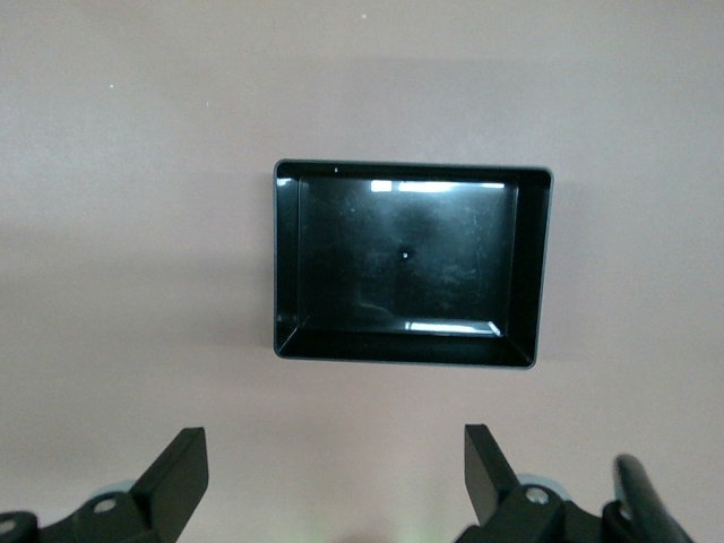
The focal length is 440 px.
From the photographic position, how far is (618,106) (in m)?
0.563

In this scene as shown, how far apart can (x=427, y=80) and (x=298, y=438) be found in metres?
0.544

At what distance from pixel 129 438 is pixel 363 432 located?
36.8cm

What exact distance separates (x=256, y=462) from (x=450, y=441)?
299 mm

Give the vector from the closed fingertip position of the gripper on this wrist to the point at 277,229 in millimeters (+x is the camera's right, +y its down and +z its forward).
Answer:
(-94, -113, 363)

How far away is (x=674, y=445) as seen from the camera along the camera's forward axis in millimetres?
629

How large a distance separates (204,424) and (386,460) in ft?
0.931

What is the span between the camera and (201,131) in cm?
60.1

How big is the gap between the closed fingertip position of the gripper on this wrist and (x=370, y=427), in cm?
51.9

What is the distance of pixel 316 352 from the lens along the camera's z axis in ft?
1.810

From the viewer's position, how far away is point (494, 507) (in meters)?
0.114

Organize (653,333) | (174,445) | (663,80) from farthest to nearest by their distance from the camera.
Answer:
1. (653,333)
2. (663,80)
3. (174,445)

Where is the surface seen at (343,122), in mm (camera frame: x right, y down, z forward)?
(-29, -203, 588)

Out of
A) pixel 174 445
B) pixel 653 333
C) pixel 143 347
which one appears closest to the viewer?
pixel 174 445

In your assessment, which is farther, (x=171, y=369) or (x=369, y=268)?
(x=171, y=369)

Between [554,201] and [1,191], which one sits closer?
[554,201]

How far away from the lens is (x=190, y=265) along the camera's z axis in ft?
2.070

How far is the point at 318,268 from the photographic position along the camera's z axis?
2.039ft

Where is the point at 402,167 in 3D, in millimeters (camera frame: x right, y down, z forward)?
(45, -127, 528)

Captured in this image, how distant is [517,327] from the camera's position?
1.913 ft

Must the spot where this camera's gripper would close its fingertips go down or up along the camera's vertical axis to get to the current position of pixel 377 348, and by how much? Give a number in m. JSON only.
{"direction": "down", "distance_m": 0.039}

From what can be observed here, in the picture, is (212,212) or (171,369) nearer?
(212,212)

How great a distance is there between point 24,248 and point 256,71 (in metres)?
0.431

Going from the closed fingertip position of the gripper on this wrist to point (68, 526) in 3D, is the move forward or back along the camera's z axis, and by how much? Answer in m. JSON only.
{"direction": "back", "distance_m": 0.062}

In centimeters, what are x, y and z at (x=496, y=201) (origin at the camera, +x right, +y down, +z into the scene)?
(17.7, -9.7, 59.2)

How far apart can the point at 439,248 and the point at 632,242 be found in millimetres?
261

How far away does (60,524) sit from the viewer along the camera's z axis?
0.107 metres
